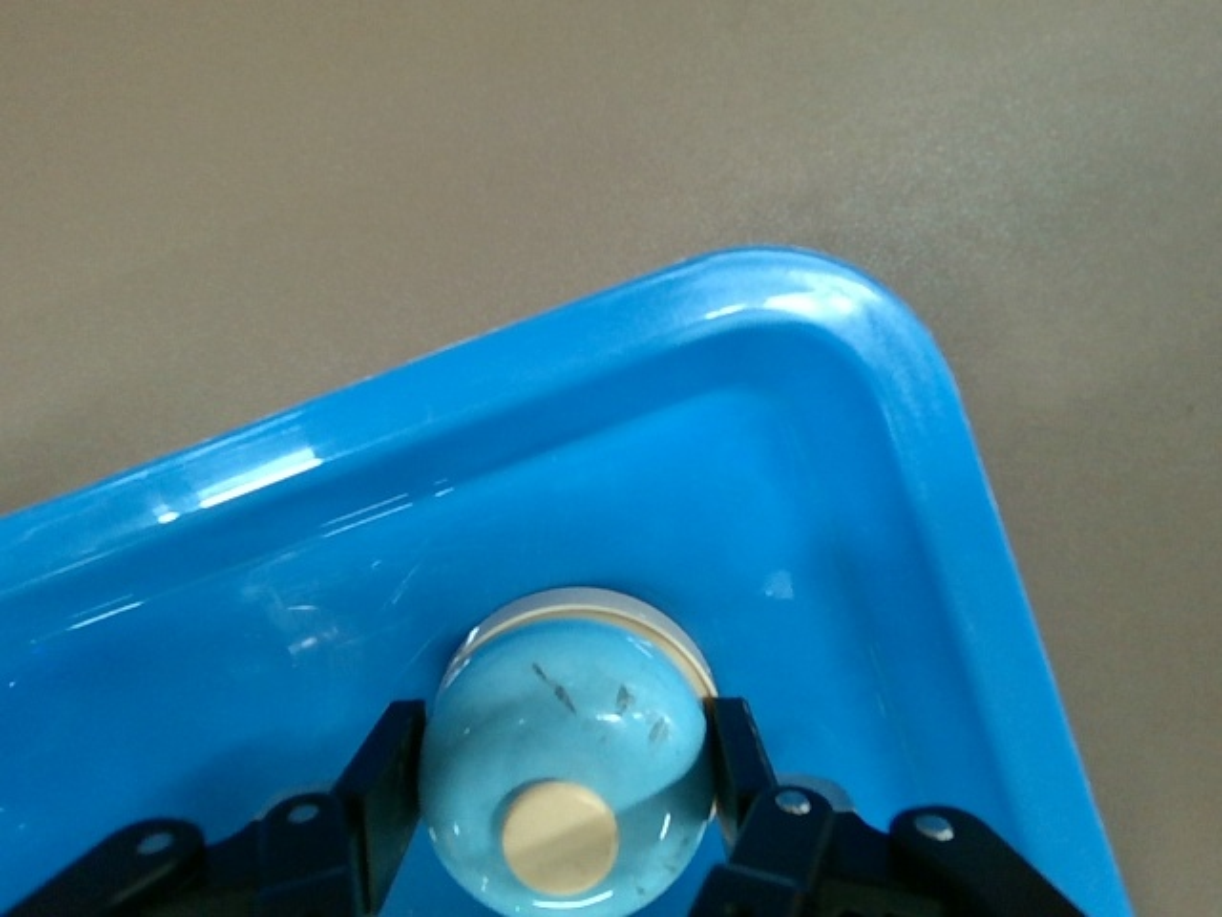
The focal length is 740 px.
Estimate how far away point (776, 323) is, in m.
0.132
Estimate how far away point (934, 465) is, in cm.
13.3
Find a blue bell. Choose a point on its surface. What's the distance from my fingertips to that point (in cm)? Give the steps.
Where the fingertips would meet: pixel (566, 730), depth ≈ 16.4 cm
Blue bell: pixel (566, 755), depth ≈ 12.8 cm
Ahead = object depth - fingertip depth = 12.8 - 16.4 = -3.6 cm
Right of the fingertips ≈ 0.2 cm
Down from the fingertips ≈ -0.9 cm
Total distance = sqrt(ahead^2 + right^2 + down^2) = sqrt((-3.6)^2 + 0.2^2 + (-0.9)^2) = 3.7 cm
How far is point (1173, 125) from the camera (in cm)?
15.9
